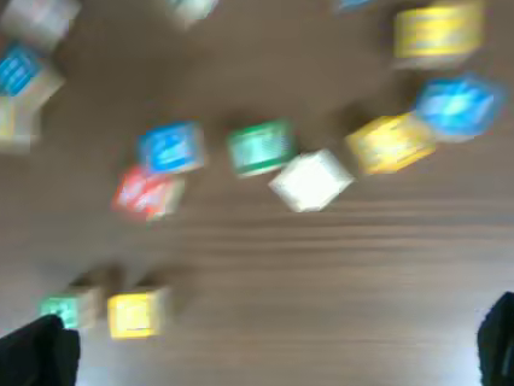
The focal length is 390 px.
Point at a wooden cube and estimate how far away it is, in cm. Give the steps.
Position in the image: (260, 144)
Edges: (256, 126), (267, 170)
Apparent size = sqrt((267 - 256)^2 + (170 - 126)^2) = 45 px
True size: about 3.1 cm
Depth = focal length * true size / apparent size = 390 * 3.1 / 45 = 26.9 cm
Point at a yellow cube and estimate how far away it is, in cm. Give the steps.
Position in the image: (391, 142)
Edges: (378, 118), (403, 167)
Apparent size = sqrt((403 - 378)^2 + (167 - 118)^2) = 55 px
True size: about 3.5 cm
Depth = focal length * true size / apparent size = 390 * 3.5 / 55 = 24.8 cm
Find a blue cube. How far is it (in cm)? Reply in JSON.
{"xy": [459, 101], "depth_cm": 24.5}
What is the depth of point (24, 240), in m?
0.324
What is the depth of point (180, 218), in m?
0.305
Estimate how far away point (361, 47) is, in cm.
28.5
